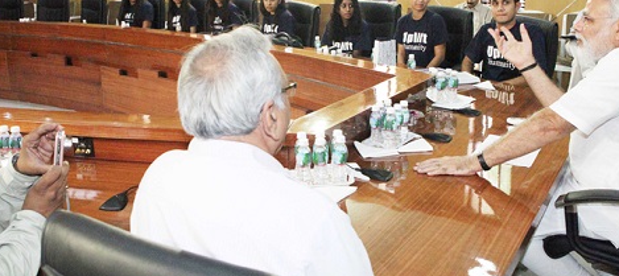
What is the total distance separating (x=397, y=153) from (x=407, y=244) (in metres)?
0.77

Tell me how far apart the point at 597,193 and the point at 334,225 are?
1.18 m

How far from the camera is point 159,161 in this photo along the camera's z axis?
4.10 ft

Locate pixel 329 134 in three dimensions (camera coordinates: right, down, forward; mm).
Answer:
(63, -13, 2270)

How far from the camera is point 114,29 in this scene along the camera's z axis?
225 inches

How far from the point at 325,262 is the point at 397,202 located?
955mm

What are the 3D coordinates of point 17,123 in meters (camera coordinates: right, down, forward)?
(-1.05, -0.05, 2.53)

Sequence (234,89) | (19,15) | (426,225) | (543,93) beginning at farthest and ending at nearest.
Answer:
(19,15) > (543,93) > (426,225) > (234,89)

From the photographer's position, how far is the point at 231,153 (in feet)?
3.87

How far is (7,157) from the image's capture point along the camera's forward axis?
8.02 ft

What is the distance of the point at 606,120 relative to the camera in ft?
6.73

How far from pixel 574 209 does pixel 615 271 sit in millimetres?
339

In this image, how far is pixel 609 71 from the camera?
2.03 meters

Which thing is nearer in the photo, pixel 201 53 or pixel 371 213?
pixel 201 53

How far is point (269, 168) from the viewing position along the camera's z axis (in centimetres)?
117

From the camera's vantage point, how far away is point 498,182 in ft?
7.11

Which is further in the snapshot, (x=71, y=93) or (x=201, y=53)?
(x=71, y=93)

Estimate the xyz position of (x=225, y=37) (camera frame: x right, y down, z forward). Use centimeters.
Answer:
(-15, -18, 124)

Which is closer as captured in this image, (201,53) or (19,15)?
(201,53)

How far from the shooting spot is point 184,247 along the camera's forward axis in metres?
1.12

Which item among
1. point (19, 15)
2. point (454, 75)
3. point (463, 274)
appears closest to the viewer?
point (463, 274)

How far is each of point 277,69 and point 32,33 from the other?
568 cm

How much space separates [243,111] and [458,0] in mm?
6155
